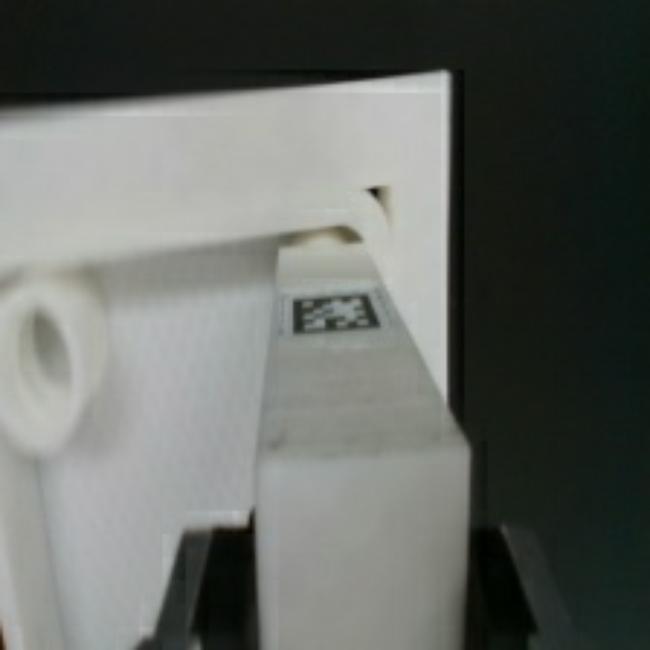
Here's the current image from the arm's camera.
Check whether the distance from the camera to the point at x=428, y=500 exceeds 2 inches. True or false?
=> True
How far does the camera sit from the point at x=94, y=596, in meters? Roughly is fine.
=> ~0.20 meters
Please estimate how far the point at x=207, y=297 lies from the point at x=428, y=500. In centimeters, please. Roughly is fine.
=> ~14 centimeters
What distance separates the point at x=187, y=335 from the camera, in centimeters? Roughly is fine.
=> ~19 centimeters
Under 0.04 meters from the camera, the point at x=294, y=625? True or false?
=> False
